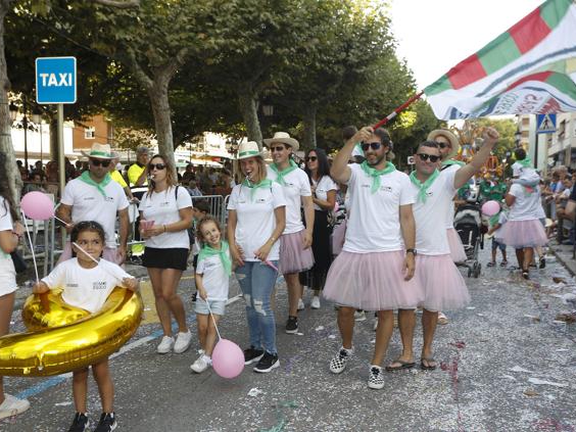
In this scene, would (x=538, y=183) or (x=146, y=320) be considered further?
(x=538, y=183)

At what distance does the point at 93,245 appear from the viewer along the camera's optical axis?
3.66m

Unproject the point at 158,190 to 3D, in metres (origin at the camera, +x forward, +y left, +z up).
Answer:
(5.22, 1.18, 0.23)

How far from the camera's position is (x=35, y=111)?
76.1 feet

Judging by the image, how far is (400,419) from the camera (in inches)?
154

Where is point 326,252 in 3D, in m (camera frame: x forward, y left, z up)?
(6.72, -0.45, -0.43)

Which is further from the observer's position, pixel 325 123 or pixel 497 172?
pixel 325 123

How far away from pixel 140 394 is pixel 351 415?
1.59 m

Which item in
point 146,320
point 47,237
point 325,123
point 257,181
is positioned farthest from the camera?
point 325,123

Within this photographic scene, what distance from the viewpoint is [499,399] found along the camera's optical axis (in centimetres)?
430

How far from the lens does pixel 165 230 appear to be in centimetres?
505

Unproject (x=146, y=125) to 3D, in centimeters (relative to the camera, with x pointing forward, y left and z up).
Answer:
(3125, 776, 498)

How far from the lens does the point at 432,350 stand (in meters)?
5.45

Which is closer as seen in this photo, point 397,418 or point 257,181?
point 397,418

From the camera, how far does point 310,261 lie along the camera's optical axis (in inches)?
234

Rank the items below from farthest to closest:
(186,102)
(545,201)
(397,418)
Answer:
1. (186,102)
2. (545,201)
3. (397,418)

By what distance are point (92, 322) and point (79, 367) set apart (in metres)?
0.25

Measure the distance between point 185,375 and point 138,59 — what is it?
12002 millimetres

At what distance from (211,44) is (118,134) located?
34.7 m

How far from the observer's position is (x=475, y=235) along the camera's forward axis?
355 inches

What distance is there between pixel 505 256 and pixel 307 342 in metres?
6.27

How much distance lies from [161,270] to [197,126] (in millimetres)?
27405

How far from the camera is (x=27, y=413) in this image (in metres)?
3.97
